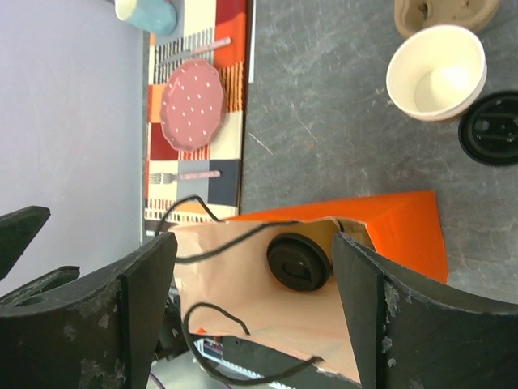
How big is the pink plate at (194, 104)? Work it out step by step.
Physical size ~ 19.6 cm
Edges: (192, 58), (192, 151)
Apparent size = 151 - 58 = 93 px
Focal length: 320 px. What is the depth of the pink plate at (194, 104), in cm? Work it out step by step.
Distance from the camera = focal length * physical size / apparent size = 320 * 19.6 / 93 = 67.4 cm
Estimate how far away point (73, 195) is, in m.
0.751
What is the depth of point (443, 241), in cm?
41.2
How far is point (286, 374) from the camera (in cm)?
53.7
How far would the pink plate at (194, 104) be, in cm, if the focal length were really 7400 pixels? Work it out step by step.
Distance from the camera = focal length * physical size / apparent size = 7400 * 19.6 / 93 = 1559.6 cm
